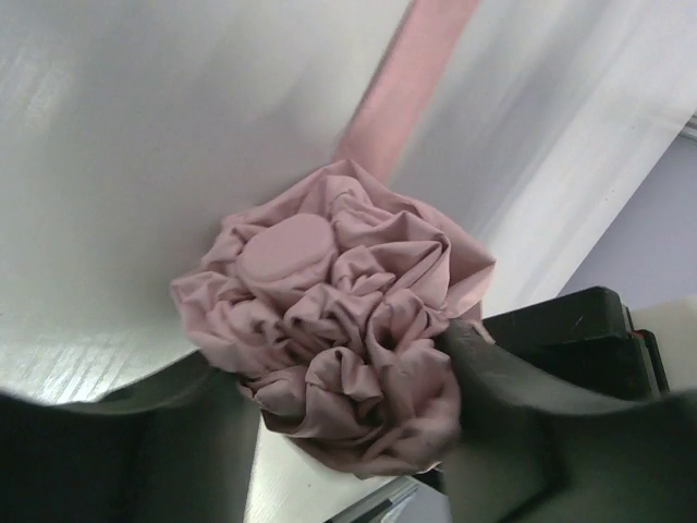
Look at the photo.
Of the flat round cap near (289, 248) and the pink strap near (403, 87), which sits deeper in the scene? The pink strap.
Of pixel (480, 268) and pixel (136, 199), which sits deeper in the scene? Pixel (480, 268).
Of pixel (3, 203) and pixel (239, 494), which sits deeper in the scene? Pixel (239, 494).
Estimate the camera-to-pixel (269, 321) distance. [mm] 99 mm.
